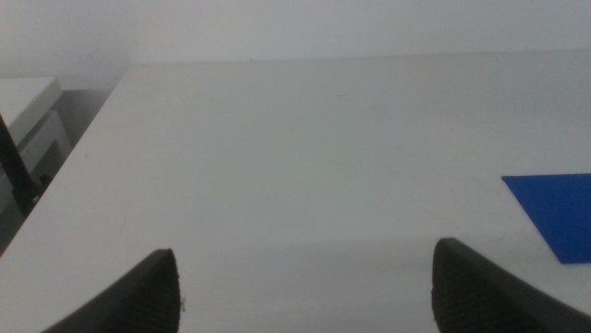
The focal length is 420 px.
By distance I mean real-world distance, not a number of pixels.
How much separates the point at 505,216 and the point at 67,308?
1.043 feet

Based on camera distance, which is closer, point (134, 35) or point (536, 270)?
point (536, 270)

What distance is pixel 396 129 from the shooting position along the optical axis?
1.468ft

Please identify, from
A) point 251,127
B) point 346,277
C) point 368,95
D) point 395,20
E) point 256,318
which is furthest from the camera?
point 395,20

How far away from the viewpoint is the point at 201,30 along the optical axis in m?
0.593

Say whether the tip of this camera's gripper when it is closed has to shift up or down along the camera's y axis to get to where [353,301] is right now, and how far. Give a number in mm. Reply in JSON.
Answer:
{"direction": "down", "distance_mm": 56}

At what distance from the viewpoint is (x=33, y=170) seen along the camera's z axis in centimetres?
55.4

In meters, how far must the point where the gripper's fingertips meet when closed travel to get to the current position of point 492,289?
0.048

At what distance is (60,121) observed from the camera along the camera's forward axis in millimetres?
597

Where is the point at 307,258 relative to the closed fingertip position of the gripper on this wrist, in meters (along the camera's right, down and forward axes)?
(0.002, 0.035, 0.178)

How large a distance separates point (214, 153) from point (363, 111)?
0.179 meters

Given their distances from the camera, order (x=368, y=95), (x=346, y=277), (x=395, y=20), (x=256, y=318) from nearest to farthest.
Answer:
(x=256, y=318) → (x=346, y=277) → (x=368, y=95) → (x=395, y=20)

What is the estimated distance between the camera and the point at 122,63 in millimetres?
618

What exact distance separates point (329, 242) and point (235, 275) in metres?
0.072

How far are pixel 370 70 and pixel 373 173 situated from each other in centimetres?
25.0

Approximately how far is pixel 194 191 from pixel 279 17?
324 millimetres

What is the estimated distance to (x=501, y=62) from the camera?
592 millimetres

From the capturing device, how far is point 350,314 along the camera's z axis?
0.848 feet

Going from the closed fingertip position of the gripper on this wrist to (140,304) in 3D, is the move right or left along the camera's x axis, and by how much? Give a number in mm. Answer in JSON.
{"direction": "left", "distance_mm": 38}

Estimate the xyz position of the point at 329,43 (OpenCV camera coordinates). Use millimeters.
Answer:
(42, -181, 607)

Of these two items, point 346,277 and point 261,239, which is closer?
point 346,277

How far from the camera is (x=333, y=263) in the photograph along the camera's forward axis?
0.961ft

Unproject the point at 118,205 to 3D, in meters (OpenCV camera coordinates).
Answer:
(-0.152, 0.031, 0.352)

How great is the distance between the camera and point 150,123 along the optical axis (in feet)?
1.549

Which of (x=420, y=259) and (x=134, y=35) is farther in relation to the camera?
(x=134, y=35)

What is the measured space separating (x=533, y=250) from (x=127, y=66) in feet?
1.869

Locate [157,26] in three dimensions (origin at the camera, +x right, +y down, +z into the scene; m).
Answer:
(-0.200, -0.199, 0.588)
